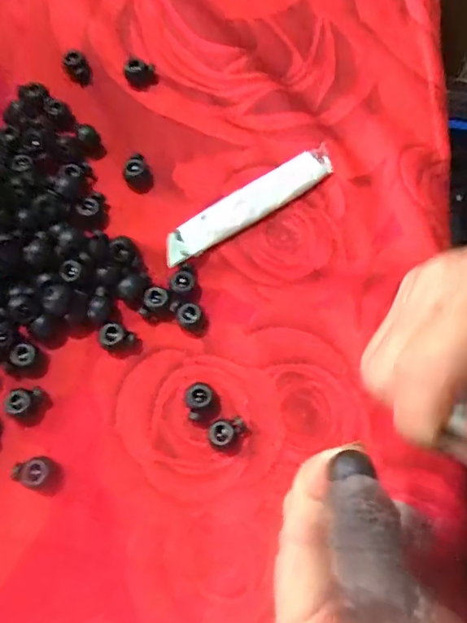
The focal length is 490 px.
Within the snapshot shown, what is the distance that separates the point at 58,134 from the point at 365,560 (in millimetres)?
270

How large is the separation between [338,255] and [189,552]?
171mm

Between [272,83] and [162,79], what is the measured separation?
7.1 centimetres

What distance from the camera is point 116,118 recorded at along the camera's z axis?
1.012 feet

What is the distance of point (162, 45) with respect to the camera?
0.321 metres

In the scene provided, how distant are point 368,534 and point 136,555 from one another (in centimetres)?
12.5

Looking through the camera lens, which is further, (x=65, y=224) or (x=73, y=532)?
(x=65, y=224)

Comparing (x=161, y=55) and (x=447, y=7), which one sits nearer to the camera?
(x=161, y=55)

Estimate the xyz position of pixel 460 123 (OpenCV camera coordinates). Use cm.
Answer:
(28.0, -23.2, 60.5)

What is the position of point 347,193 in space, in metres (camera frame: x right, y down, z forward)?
(0.066, -0.069, 0.284)

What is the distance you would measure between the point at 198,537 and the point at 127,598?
41 millimetres

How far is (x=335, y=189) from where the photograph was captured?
0.935 ft

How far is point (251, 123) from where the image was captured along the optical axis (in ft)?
0.995

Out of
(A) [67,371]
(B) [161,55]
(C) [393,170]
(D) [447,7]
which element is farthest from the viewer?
(D) [447,7]

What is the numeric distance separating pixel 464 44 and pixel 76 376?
34.90 inches

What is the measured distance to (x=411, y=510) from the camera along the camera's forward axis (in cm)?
19.7

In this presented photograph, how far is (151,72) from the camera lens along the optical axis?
31.2cm

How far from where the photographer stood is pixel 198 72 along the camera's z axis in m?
0.317

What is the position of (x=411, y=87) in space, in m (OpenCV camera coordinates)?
(0.111, -0.140, 0.307)

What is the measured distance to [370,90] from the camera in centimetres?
30.8

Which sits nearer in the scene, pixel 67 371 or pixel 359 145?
pixel 67 371

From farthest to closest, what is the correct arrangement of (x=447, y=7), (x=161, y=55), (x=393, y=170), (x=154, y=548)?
(x=447, y=7) → (x=161, y=55) → (x=393, y=170) → (x=154, y=548)

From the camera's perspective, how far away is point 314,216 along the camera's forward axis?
0.922 ft
